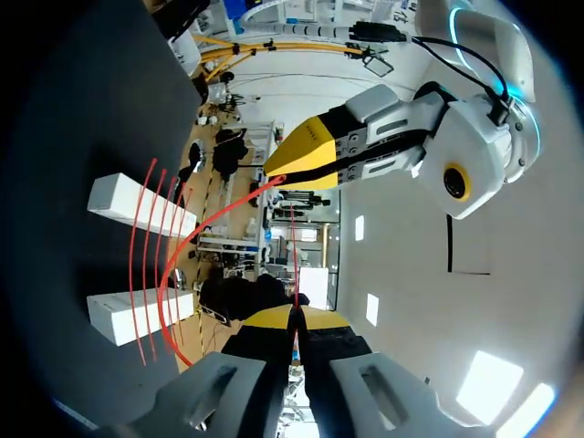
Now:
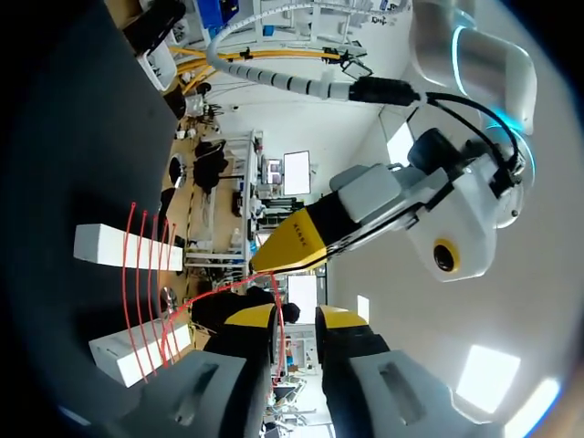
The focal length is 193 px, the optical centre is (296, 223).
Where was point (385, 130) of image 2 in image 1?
hidden
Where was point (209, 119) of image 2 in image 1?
[231, 108]
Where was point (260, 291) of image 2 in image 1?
[271, 279]
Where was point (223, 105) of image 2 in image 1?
[245, 95]
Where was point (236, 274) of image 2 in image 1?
[249, 262]
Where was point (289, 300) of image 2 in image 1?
[300, 291]
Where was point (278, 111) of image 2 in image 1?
[300, 104]
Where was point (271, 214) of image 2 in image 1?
[288, 207]
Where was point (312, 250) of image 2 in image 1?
[322, 142]
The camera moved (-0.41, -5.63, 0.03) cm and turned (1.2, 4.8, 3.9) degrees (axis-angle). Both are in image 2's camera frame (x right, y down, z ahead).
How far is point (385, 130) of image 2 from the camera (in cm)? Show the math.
Same point in image 1: hidden, so can't triangulate
Estimated depth ≈ 250.0 cm
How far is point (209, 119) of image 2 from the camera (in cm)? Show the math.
Same point in image 1: (231, 108)
Lens distortion: too large to triangulate
Estimated depth ≈ 221.1 cm
